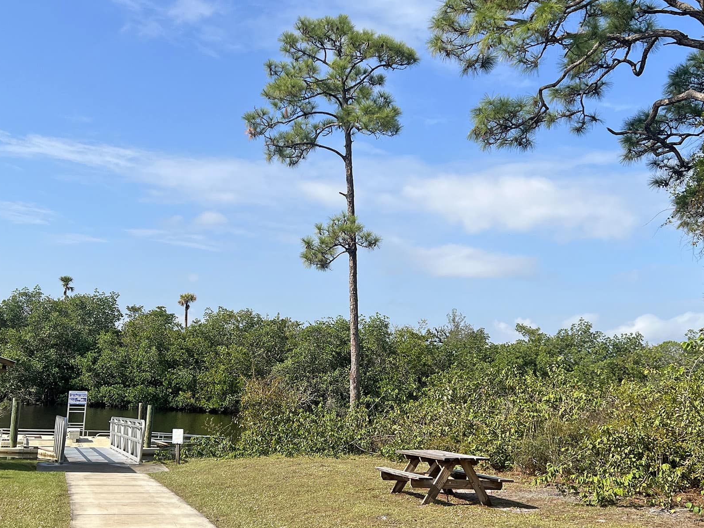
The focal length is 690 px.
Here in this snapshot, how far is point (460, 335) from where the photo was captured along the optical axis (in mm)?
53971

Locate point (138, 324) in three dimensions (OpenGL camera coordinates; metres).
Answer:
(-17.16, -4.90, -54.31)

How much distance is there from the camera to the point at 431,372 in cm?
3625

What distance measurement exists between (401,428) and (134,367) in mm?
35876

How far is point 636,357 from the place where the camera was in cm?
3480

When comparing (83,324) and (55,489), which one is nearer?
(55,489)

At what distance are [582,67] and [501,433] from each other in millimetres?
7417

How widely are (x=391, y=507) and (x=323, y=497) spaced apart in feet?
4.22

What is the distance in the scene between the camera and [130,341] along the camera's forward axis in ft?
168

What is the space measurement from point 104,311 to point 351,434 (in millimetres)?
44855

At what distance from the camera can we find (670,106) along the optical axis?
15.9 metres

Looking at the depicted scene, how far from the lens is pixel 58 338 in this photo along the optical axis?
50.7m

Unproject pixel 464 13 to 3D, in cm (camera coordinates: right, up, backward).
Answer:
(204, 460, -1306)

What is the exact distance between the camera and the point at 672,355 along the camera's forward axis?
49.8 feet

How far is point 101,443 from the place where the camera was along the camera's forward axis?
21.7 m

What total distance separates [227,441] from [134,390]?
102 feet

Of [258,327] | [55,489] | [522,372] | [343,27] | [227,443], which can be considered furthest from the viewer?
[258,327]

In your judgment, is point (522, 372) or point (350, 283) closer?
point (350, 283)

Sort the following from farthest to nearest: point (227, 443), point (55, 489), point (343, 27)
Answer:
point (343, 27) → point (227, 443) → point (55, 489)

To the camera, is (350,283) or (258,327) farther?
(258,327)

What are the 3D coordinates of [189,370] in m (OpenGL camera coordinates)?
(-11.44, -7.48, -47.74)

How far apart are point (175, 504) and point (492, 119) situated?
1027cm

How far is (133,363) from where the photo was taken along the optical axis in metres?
48.3
